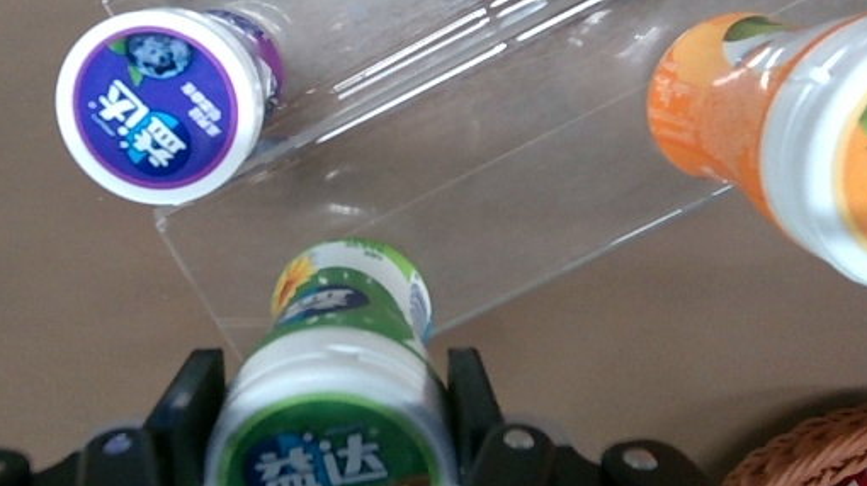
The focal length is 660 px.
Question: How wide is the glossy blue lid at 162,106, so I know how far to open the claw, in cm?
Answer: around 5.7 centimeters

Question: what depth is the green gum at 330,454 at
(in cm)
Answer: around 13.0 centimeters

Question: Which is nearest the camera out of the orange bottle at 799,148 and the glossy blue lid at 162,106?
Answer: the orange bottle

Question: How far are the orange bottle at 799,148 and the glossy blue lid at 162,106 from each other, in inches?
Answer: around 5.9 inches

